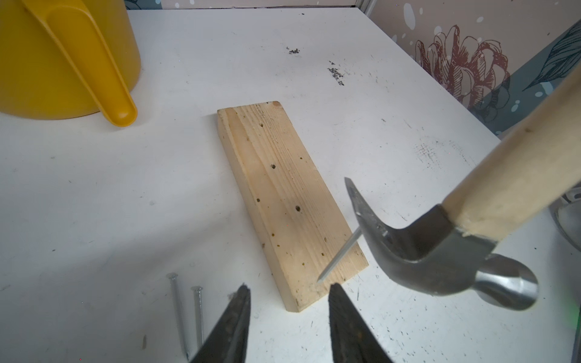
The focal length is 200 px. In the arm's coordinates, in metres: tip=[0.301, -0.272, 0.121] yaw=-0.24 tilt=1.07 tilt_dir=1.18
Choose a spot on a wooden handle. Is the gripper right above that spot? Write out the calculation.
Wooden handle: pixel (531, 168)
Going straight down, the gripper lands at: (256, 305)
Offset right in the picture ~ 0.081 m
Offset up in the picture ~ 0.037 m
Picture right, in the arm's axes = (cos(yaw), sin(yaw)) = (cos(-0.24), sin(-0.24)) = (0.971, -0.238)
Picture up, in the arm's axes = (-sin(yaw), cos(yaw)) = (0.238, 0.971)
Move = offset right * picture right + offset up * picture up = 0.081 * (0.971, -0.238) + 0.037 * (0.238, 0.971) = (0.087, 0.017) m
New position = tip + move = (0.301, -0.272) + (0.087, 0.017) = (0.388, -0.255) m
Distance to move = sqrt(0.087**2 + 0.017**2) = 0.089 m
Lined up (within 0.02 m)? 0.089 >= 0.02, so no
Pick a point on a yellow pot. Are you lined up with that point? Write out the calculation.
Yellow pot: pixel (71, 62)
Going straight down, the gripper lands at: (256, 305)
Offset right in the picture ~ -0.158 m
Offset up in the picture ~ 0.135 m
Picture right, in the arm's axes = (cos(yaw), sin(yaw)) = (cos(-0.24), sin(-0.24)) = (0.971, -0.238)
Picture up, in the arm's axes = (-sin(yaw), cos(yaw)) = (0.238, 0.971)
Move = offset right * picture right + offset up * picture up = -0.158 * (0.971, -0.238) + 0.135 * (0.238, 0.971) = (-0.121, 0.169) m
New position = tip + move = (0.301, -0.272) + (-0.121, 0.169) = (0.180, -0.103) m
Distance to move = sqrt((-0.121)**2 + 0.169**2) = 0.208 m
Lined up (within 0.02 m)? 0.208 >= 0.02, so no
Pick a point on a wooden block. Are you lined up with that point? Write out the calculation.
Wooden block: pixel (301, 227)
Going straight down, the gripper lands at: (256, 305)
Offset right in the picture ~ 0.031 m
Offset up in the picture ~ 0.056 m
Picture right, in the arm's axes = (cos(yaw), sin(yaw)) = (cos(-0.24), sin(-0.24)) = (0.971, -0.238)
Picture up, in the arm's axes = (-sin(yaw), cos(yaw)) = (0.238, 0.971)
Move = offset right * picture right + offset up * picture up = 0.031 * (0.971, -0.238) + 0.056 * (0.238, 0.971) = (0.043, 0.047) m
New position = tip + move = (0.301, -0.272) + (0.043, 0.047) = (0.344, -0.225) m
Distance to move = sqrt(0.043**2 + 0.047**2) = 0.064 m
Lined up (within 0.02 m)? 0.064 >= 0.02, so no
